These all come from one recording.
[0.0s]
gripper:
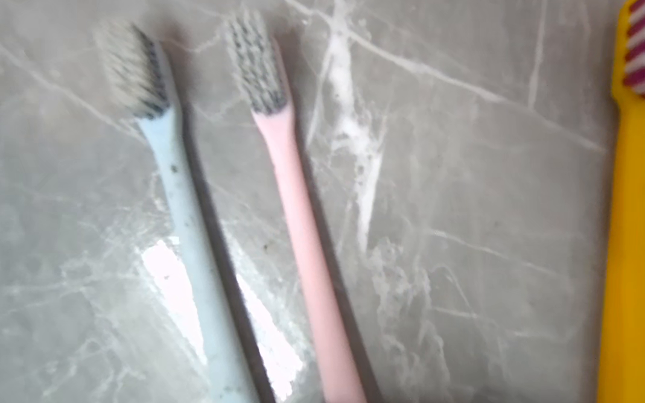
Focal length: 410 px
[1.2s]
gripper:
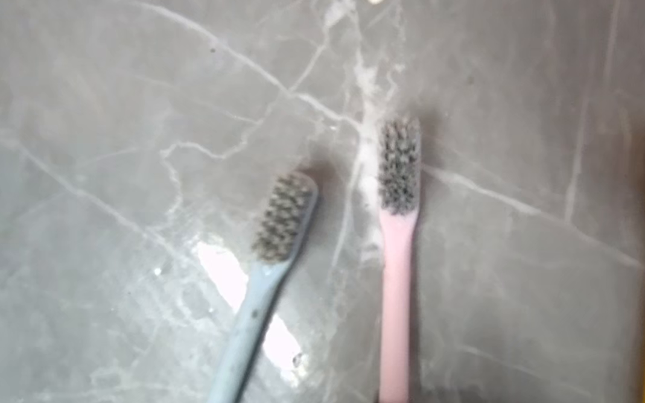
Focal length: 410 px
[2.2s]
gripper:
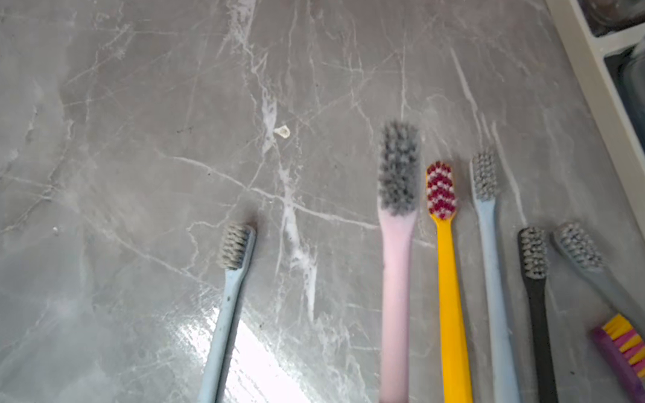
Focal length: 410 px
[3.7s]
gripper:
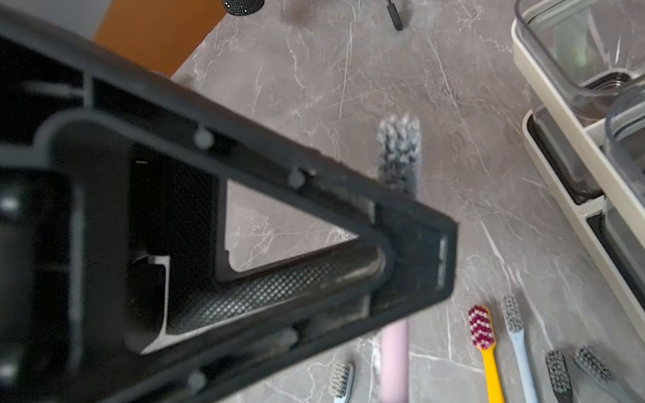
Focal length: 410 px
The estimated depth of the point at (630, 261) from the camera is 19.4 cm.
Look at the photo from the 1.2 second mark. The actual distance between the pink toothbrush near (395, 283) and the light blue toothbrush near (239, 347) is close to 4.1 cm.
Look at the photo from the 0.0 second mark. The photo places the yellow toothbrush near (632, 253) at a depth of 8.2 cm.
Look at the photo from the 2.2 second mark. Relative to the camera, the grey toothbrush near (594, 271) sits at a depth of 15.2 cm.
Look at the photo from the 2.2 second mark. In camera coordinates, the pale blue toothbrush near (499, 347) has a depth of 15.8 cm.
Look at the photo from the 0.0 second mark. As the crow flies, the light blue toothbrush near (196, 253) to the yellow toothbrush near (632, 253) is 10.4 cm.
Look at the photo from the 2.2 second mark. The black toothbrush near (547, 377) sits 15.2 cm from the camera.
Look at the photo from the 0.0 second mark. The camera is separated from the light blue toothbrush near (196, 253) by 10.7 cm.
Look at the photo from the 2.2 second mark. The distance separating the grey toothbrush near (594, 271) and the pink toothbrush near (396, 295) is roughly 11.4 cm.
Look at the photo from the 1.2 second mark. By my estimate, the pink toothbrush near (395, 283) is 9.5 cm from the camera.
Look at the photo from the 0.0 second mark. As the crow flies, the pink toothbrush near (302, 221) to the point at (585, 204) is 6.9 cm.
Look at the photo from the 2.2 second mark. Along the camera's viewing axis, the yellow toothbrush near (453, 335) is 16.3 cm out.
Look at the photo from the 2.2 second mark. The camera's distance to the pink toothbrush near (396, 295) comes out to 9.0 cm.
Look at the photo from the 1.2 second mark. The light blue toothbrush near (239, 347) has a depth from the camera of 10.4 cm.
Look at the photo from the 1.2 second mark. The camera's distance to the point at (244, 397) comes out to 10.5 cm.
